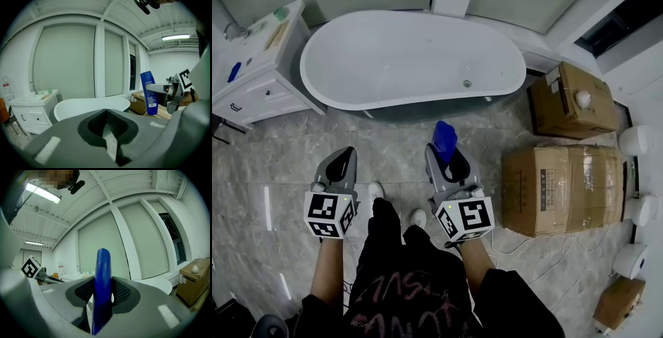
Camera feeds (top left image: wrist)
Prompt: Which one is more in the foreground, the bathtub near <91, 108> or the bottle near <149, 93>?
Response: bottle

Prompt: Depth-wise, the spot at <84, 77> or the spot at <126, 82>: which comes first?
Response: spot at <84, 77>

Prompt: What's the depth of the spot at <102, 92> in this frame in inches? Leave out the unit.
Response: 45.2

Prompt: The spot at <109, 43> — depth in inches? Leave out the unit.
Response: 46.0

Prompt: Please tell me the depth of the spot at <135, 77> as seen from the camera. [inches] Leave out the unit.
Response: 77.1

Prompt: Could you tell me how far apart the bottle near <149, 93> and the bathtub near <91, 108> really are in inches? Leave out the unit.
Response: 40.0

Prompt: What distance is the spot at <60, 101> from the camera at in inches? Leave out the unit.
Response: 33.8

